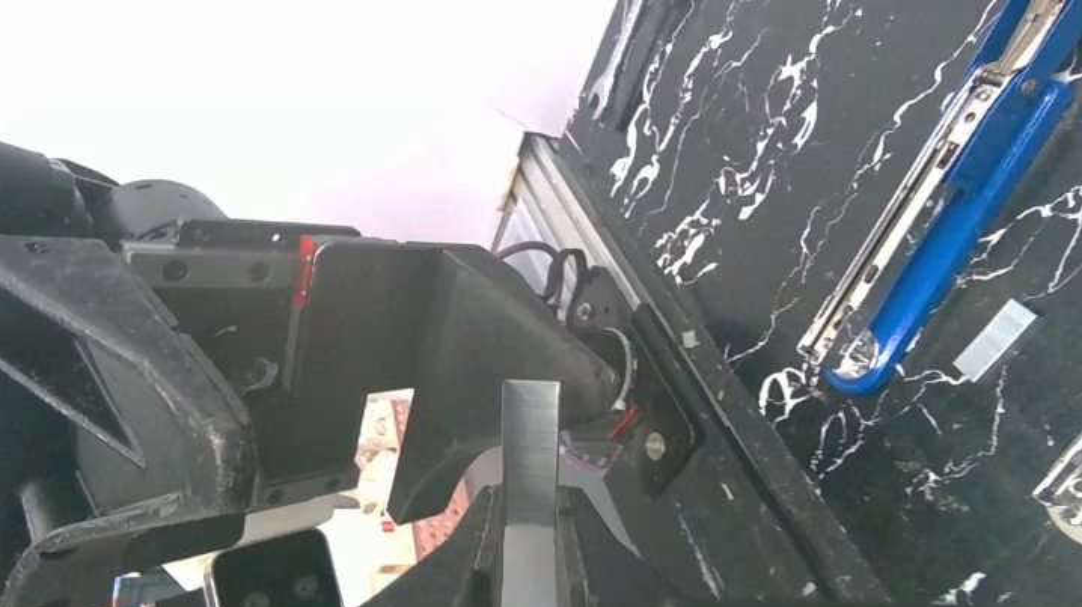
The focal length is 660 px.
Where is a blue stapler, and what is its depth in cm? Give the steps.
Pixel: (1008, 104)
Endpoints: (915, 160), (998, 210)
Span in pixels = √((998 - 915)² + (210 - 160)²) = 97 px
Actual span ≈ 3.8 cm
Distance = focal length · actual span / span in pixels = 660 · 3.8 / 97 = 25.9 cm
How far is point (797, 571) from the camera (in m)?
0.355
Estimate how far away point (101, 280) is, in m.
0.125
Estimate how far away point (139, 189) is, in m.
0.235
